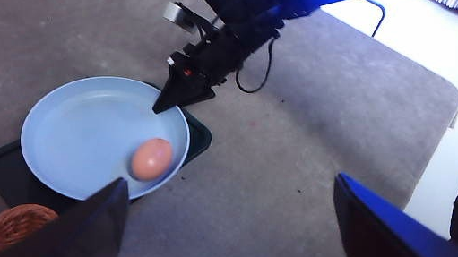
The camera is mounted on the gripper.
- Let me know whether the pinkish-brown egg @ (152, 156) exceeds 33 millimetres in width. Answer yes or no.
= yes
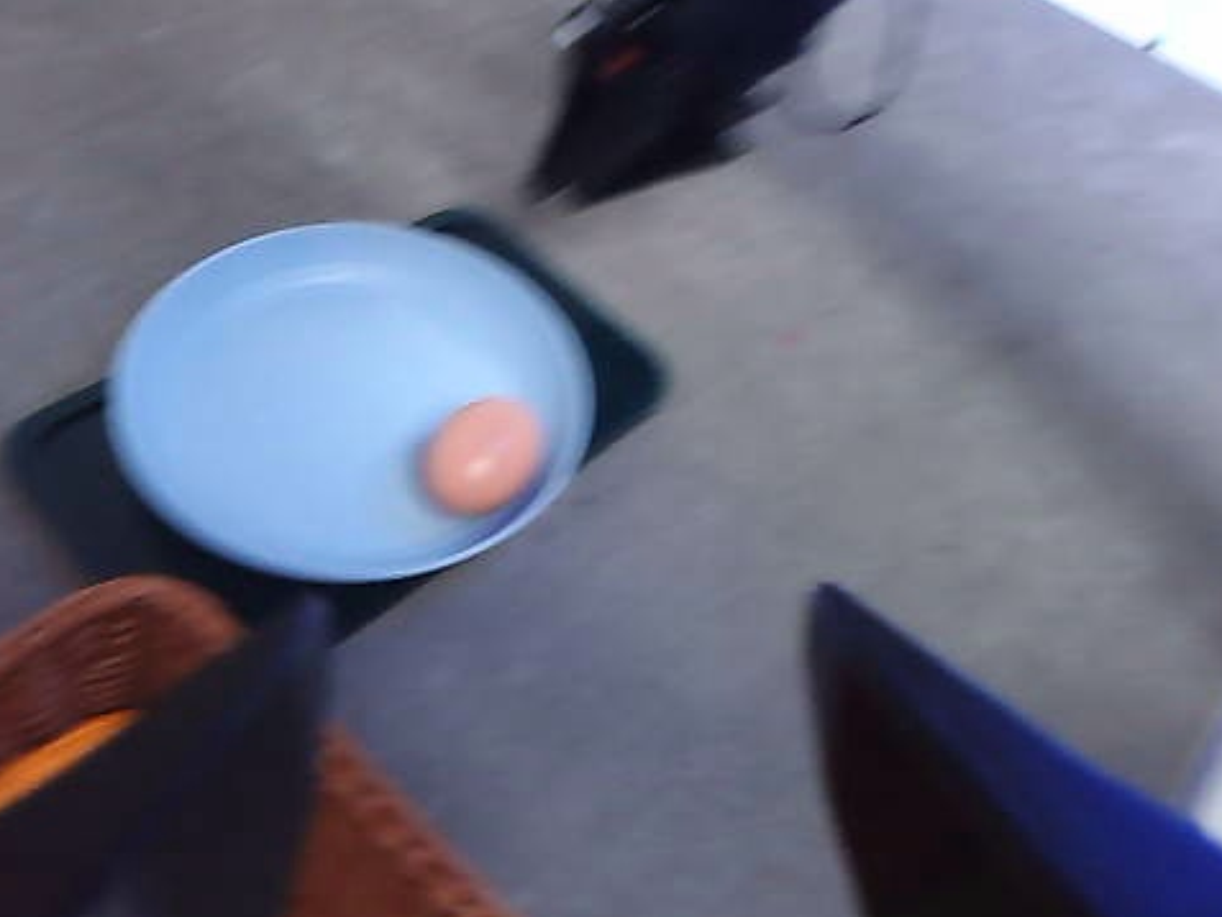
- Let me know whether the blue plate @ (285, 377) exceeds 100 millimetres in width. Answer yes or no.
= yes
